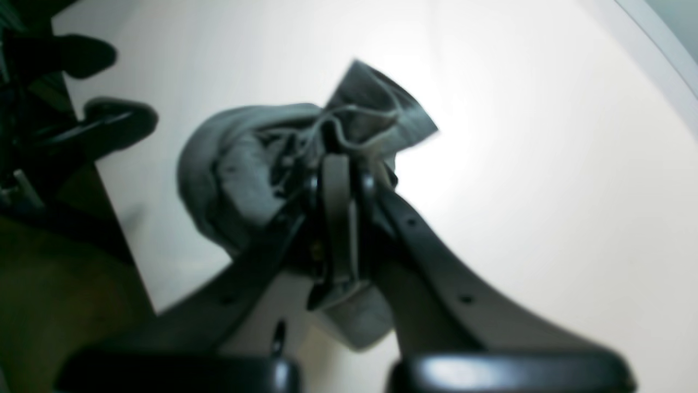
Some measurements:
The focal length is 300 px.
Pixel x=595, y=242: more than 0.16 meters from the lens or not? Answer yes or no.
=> Yes.
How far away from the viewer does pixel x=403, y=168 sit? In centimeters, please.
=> Approximately 34.9 centimeters.
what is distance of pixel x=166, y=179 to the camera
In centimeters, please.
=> Somewhere near 34.6 centimeters.
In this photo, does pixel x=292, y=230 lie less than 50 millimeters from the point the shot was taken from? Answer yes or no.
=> No.
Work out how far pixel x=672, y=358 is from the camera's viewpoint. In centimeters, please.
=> The camera is 29.7 centimeters from pixel x=672, y=358.
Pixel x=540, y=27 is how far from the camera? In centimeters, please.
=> Somewhere near 40.7 centimeters.
